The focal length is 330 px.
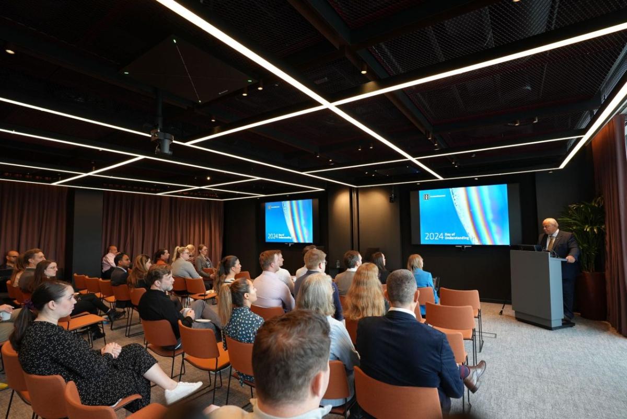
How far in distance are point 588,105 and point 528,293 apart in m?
3.11

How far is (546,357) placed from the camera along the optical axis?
4.15m

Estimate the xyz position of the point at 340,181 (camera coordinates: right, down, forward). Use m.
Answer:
(0.70, -0.70, 8.50)

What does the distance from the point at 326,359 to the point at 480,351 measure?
163 inches

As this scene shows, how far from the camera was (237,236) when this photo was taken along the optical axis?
41.8ft

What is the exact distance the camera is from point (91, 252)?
9023 millimetres

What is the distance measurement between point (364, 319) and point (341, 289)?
2.26 meters

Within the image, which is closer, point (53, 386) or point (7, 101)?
point (53, 386)

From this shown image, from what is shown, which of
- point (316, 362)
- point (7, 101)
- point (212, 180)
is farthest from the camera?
point (212, 180)

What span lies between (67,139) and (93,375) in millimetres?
3446

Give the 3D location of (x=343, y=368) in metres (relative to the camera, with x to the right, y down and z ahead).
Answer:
(0.19, 1.01, 2.12)

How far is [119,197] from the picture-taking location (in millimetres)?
10656

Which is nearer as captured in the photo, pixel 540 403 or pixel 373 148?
pixel 540 403

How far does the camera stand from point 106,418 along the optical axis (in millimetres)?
1592

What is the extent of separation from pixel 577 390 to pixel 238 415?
3780 mm

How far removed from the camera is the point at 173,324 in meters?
3.40

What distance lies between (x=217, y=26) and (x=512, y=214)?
731 cm

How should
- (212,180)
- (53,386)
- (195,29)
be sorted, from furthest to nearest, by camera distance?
1. (212,180)
2. (195,29)
3. (53,386)

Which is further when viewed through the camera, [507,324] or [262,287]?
[507,324]

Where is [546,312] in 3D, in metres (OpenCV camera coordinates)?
(3.68, 1.62, 5.27)

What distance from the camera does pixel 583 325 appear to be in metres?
5.54

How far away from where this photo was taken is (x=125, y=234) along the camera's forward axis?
421 inches

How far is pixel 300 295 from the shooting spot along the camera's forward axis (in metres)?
2.70
